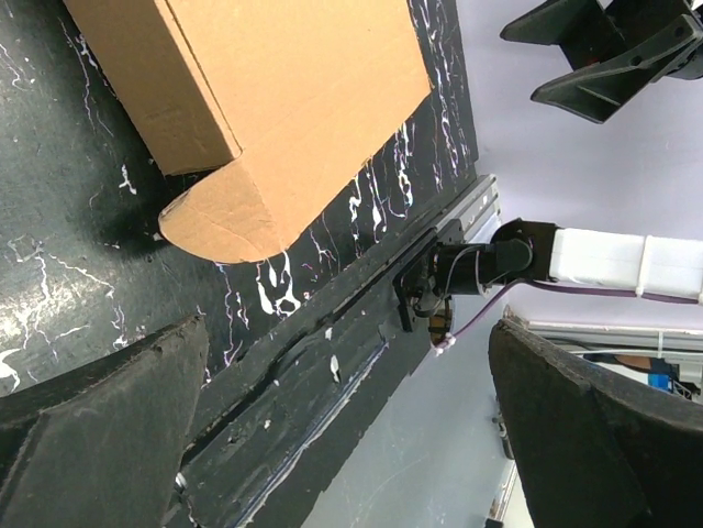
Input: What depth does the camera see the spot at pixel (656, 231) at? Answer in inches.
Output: 29 in
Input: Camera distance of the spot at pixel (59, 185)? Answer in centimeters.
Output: 23 cm
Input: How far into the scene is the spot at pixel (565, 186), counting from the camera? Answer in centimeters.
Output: 76 cm
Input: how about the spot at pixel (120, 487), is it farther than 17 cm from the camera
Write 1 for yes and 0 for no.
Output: 0
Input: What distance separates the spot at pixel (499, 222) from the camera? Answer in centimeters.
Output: 83 cm
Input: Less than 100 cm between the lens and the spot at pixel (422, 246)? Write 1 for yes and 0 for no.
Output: 1
